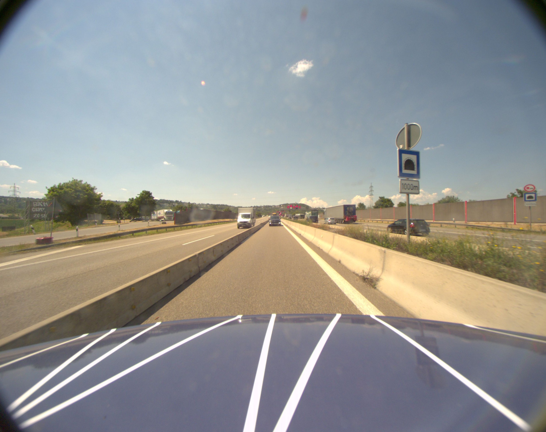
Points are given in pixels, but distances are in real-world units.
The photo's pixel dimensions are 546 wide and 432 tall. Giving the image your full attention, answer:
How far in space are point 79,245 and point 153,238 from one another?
506 cm

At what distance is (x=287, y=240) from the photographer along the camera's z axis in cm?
1292

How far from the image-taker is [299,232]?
1712 centimetres

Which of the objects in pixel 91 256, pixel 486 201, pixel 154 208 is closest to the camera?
pixel 91 256

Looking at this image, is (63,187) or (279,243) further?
(63,187)

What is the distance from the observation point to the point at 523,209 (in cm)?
2295

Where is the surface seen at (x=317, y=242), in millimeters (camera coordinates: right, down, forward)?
(2201, 1246, 9765)

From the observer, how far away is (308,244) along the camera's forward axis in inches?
429

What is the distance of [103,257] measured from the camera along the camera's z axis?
366 inches

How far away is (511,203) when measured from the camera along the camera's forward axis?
79.2 feet

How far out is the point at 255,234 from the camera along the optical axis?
18852 mm

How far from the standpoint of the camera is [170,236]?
19.4m

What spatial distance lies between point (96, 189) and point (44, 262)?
4431 centimetres

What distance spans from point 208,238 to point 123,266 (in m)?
8.56

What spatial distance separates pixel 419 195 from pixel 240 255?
6771mm

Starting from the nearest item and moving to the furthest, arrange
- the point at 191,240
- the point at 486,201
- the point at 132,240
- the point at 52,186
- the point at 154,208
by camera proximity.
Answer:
the point at 191,240
the point at 132,240
the point at 486,201
the point at 52,186
the point at 154,208

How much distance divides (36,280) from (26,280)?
46cm

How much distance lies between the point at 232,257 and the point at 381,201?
8549 cm

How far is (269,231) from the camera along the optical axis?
71.8ft

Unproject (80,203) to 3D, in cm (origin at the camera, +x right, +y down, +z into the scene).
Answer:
(-3609, -274, 3579)

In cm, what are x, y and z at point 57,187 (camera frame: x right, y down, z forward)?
(-4064, -567, 3604)

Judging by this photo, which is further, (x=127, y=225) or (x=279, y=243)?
(x=127, y=225)

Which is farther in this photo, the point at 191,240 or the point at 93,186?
the point at 93,186
